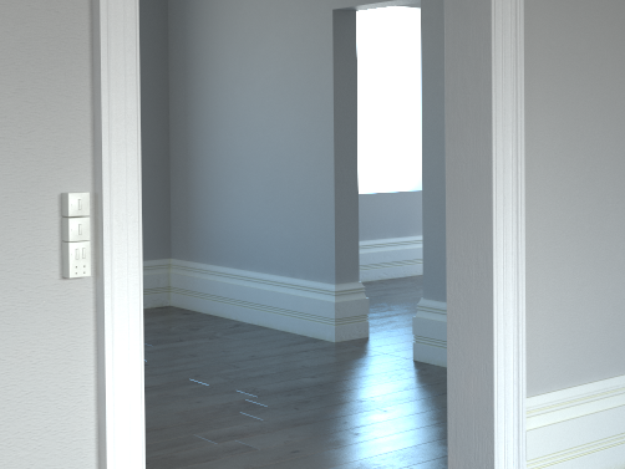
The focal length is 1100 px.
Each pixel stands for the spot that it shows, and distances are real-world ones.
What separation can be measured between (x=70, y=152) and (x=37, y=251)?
0.87 feet

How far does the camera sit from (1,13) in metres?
2.68

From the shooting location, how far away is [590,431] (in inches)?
165

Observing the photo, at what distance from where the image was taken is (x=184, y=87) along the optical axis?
8.19 meters

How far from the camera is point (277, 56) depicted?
7280mm

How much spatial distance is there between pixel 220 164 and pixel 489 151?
4268 millimetres

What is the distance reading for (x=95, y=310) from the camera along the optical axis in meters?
2.90

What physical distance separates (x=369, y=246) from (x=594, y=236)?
18.2 feet

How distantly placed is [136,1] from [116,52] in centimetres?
15

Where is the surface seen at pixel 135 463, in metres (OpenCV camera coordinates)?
(-0.47, 0.61, 2.99)

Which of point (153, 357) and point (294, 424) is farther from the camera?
point (153, 357)

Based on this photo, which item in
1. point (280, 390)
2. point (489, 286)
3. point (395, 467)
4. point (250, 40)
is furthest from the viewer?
point (250, 40)

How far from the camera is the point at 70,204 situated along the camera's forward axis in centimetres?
279

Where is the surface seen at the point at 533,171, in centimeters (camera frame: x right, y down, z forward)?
(79, -23, 396)

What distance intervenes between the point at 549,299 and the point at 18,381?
2.05m

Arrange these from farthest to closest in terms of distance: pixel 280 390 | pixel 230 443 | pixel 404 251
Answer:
pixel 404 251, pixel 280 390, pixel 230 443

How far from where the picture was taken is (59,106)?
110 inches

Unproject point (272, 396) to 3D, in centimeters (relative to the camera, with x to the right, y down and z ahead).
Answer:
(-20, 80, 556)

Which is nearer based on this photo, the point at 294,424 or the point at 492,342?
the point at 492,342

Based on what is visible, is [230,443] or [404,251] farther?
[404,251]

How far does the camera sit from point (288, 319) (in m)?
7.30

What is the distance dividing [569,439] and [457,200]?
98 cm

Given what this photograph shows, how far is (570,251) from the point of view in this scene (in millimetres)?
4117
